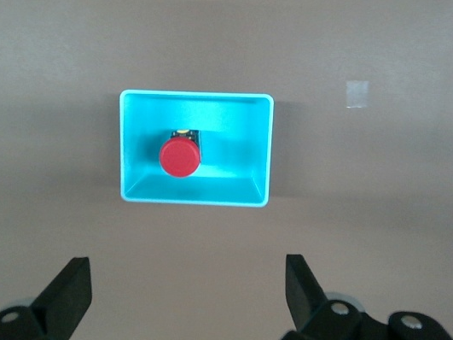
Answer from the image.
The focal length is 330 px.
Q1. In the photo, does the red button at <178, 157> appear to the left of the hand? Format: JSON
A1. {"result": true}

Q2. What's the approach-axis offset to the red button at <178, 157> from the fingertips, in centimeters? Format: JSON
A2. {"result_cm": 14.7}

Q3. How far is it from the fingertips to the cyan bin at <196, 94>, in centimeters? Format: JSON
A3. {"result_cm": 17.7}

